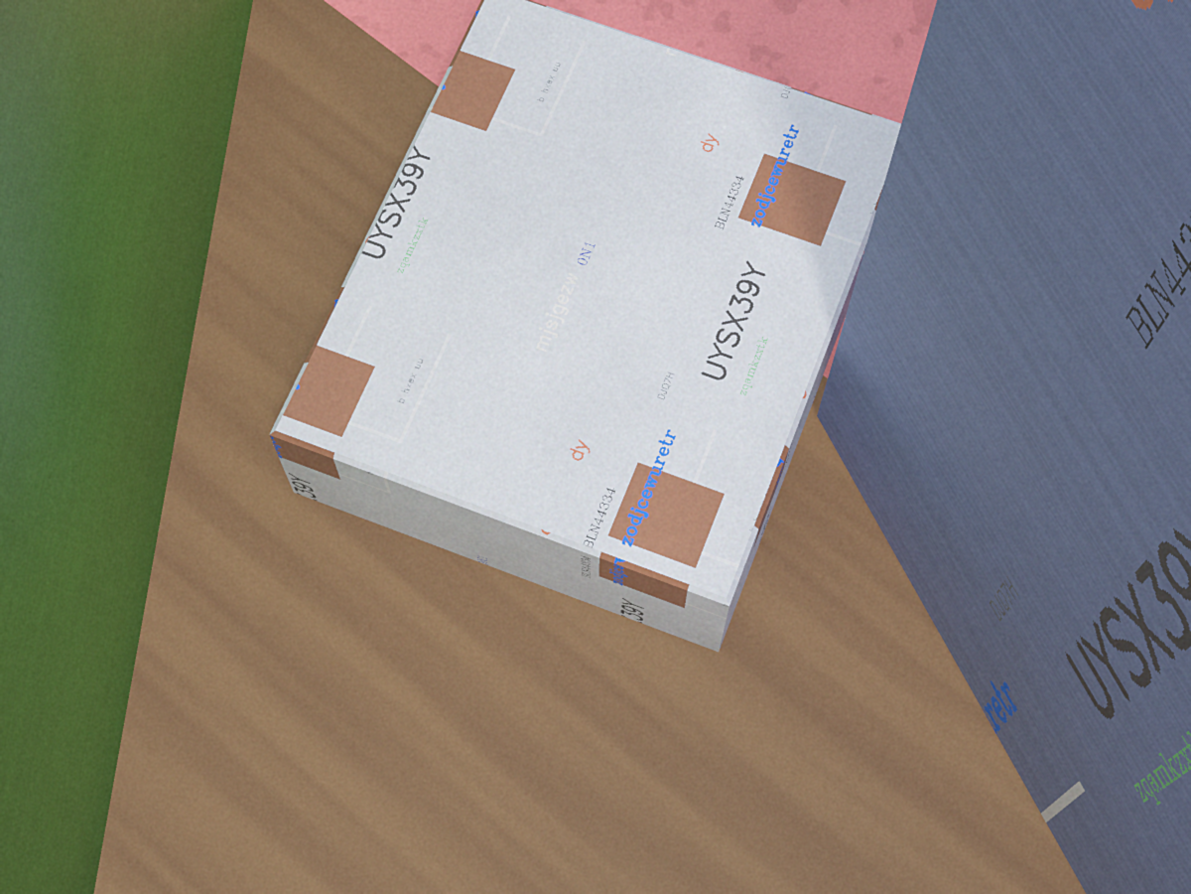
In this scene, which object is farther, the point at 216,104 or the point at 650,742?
the point at 216,104

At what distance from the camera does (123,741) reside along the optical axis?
303 millimetres

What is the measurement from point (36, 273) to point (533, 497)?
0.082 metres

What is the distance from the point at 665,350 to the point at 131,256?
0.272ft

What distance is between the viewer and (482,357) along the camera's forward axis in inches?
11.71

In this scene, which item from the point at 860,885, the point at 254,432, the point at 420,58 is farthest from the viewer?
the point at 420,58

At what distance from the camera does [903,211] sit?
0.246m

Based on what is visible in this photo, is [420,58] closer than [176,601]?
No

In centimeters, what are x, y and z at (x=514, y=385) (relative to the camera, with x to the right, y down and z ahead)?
(-1.3, -0.9, 29.6)

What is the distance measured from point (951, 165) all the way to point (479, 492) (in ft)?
0.316

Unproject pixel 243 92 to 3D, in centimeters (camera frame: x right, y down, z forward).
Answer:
(-6.4, -6.5, 34.7)

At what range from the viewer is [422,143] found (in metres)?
0.311

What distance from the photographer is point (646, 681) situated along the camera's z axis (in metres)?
0.307

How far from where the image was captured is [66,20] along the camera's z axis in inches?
9.77

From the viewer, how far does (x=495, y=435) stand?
29.3 cm

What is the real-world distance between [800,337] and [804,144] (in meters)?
0.035

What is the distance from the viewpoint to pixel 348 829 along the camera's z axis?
0.298m

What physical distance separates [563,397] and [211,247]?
7.9cm

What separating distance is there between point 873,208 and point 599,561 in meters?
0.074

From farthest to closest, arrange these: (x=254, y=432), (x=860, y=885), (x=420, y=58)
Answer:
(x=420, y=58), (x=254, y=432), (x=860, y=885)

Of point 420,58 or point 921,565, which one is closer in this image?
point 921,565

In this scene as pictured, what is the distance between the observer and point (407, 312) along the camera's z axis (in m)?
0.300

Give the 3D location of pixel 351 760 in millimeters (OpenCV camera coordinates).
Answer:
(-39, 50, 302)
